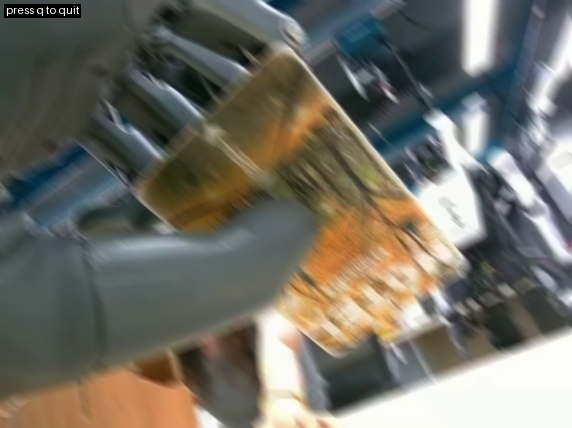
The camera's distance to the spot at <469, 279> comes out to 1.5 meters.
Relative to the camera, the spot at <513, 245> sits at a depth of 1.4 meters.
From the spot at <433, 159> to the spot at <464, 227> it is 0.3 meters.
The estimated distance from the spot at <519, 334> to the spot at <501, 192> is 0.5 meters.
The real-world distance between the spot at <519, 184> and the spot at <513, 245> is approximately 0.2 meters.
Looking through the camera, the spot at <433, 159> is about 1.6 meters away.
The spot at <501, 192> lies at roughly 1.5 meters from the camera.
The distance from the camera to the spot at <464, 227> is 1.5 meters.
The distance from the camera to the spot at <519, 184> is 1.4 meters.
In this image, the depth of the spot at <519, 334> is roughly 1.4 meters.
